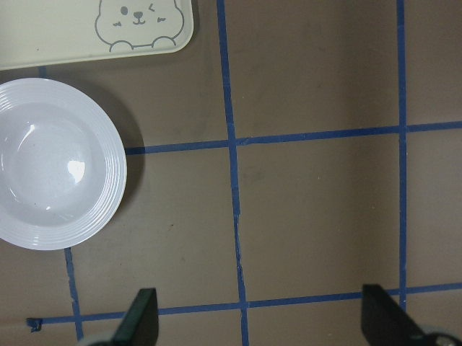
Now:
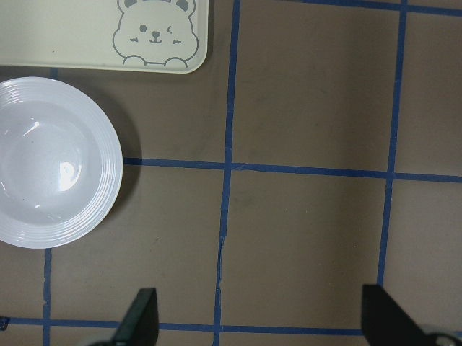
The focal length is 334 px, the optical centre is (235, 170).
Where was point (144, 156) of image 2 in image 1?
[146, 144]
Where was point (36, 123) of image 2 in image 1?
[32, 126]
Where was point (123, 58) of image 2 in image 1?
[109, 45]
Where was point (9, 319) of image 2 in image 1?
[41, 320]
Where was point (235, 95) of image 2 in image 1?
[230, 67]
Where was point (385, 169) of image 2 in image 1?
[397, 123]
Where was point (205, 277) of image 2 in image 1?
[225, 256]
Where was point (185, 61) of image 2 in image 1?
[173, 39]
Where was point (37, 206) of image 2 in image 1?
[48, 208]
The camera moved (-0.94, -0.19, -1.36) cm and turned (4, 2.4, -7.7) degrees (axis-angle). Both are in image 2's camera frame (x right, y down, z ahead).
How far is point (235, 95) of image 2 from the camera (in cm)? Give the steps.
Match in image 1: (230, 67)
Lens distortion: small
Without the rotation = (230, 67) rotated by (-4, -2.4, 7.7) degrees = (228, 91)
Disparity in x = 228 − 235 = -7 px, too small to triangulate
Depth ≈ 46.8 cm
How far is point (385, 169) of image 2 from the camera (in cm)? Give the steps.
Match in image 1: (397, 123)
Lens distortion: small
Without the rotation = (397, 123) rotated by (-4, -2.4, 7.7) degrees = (382, 168)
Disparity in x = 382 − 385 = -3 px, too small to triangulate
Depth ≈ 48.6 cm
